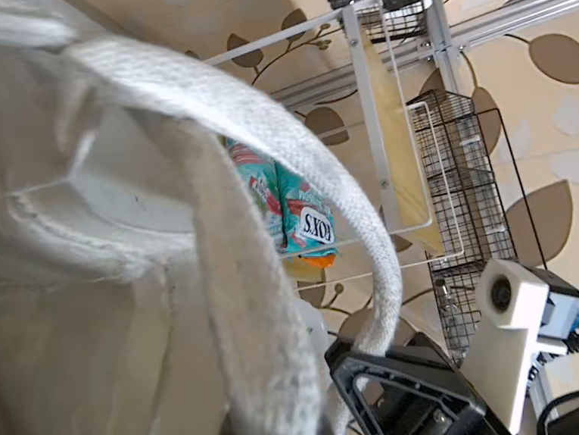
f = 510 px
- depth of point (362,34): 0.464 m
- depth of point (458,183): 0.827 m
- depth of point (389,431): 0.332 m
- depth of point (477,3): 0.823 m
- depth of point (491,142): 0.855 m
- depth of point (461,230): 0.816 m
